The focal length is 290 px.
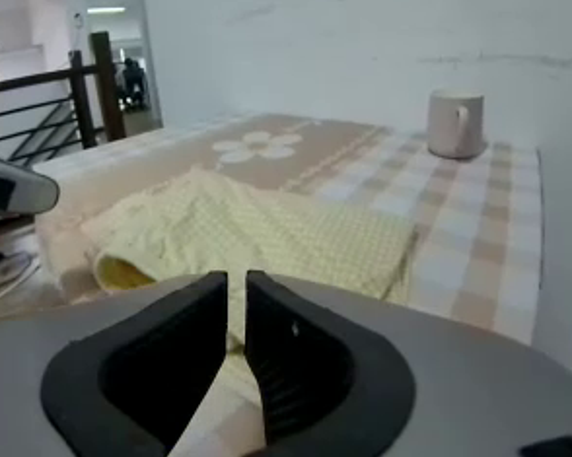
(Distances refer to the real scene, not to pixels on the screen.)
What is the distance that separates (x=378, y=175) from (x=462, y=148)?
0.137 meters

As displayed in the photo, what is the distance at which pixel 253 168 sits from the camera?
44.6cm

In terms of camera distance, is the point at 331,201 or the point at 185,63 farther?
the point at 185,63

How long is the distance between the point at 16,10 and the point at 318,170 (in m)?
5.987

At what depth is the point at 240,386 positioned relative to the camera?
167mm

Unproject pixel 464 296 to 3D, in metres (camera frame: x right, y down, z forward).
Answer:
(0.130, 0.055, 0.215)

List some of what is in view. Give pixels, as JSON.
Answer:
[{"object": "pants", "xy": [251, 230]}]

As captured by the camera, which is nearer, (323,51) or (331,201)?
(331,201)

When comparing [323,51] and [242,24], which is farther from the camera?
[242,24]

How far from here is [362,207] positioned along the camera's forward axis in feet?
1.092

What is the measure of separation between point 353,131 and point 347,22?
0.231 m

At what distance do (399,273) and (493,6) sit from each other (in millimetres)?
457

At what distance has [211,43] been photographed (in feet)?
2.592

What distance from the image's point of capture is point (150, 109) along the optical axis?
4.205 m

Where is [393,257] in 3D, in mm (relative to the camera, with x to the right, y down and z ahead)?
(89, 26, 252)

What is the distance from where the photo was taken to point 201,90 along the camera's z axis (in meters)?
0.929

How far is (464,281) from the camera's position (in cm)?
22.7

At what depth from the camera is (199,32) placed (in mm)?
795
